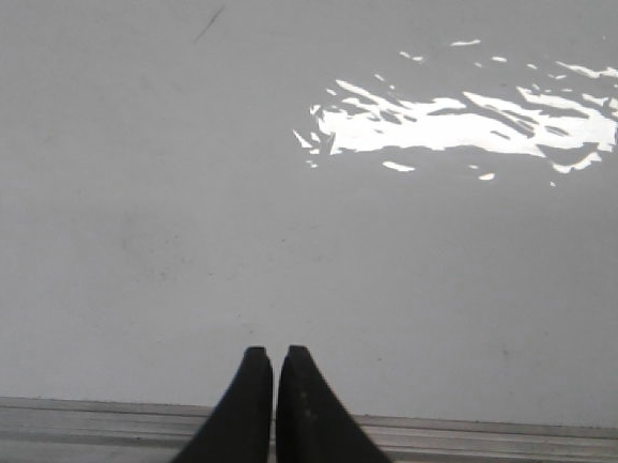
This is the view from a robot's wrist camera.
Seen from the camera, the ledge @ column 62, row 423 lies at a depth of 6 inches.
The ledge @ column 62, row 423 lies to the gripper's left.
